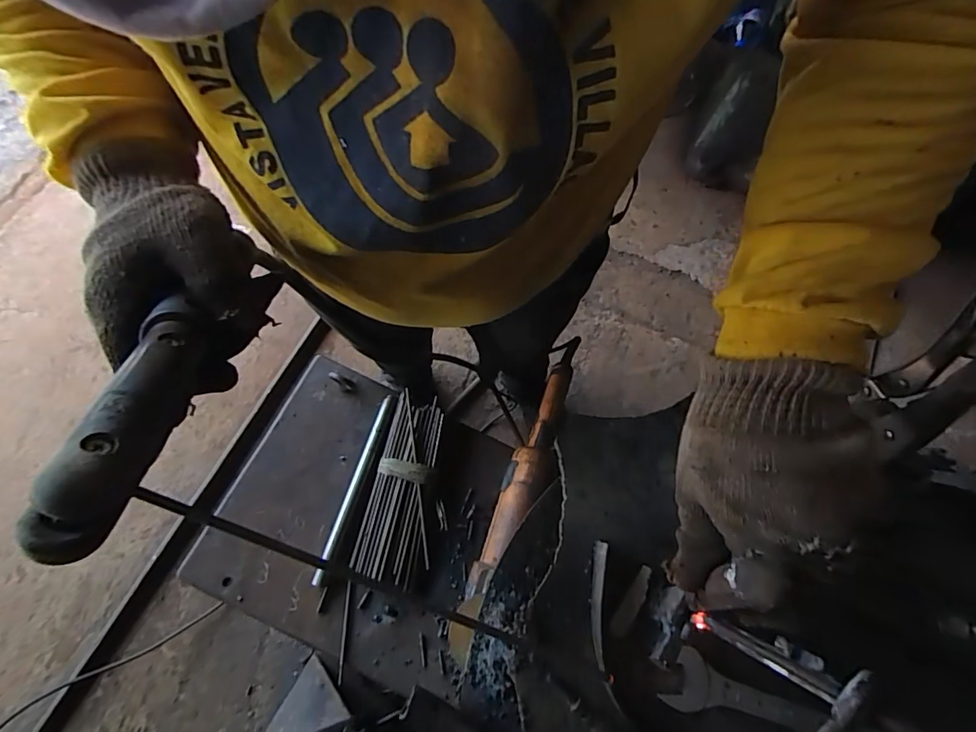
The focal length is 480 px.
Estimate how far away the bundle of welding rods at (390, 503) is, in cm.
61.7
